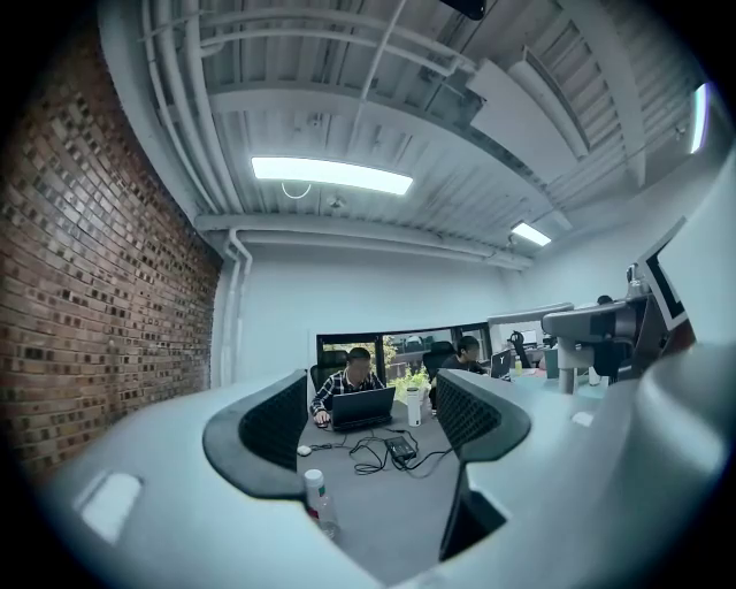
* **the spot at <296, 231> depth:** 184.6 centimeters
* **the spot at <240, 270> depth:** 186.5 centimeters
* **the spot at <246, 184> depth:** 151.1 centimeters
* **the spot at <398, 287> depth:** 267.8 centimeters
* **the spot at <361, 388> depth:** 125.4 centimeters
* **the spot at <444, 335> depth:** 289.9 centimeters
